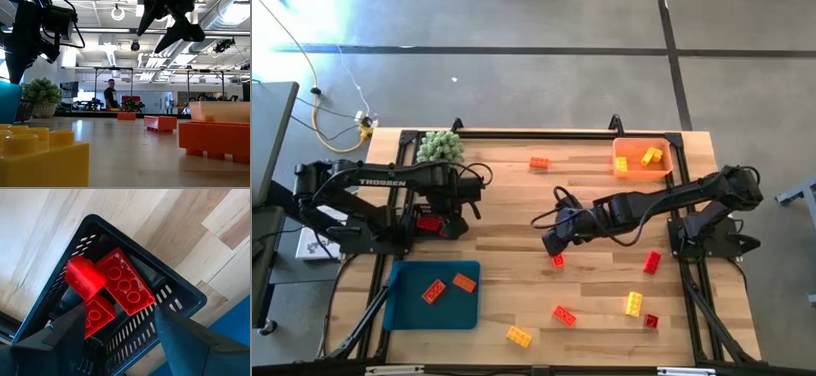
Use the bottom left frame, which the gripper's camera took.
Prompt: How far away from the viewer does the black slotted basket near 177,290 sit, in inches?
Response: 6.2

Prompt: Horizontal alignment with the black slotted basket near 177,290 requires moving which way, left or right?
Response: right

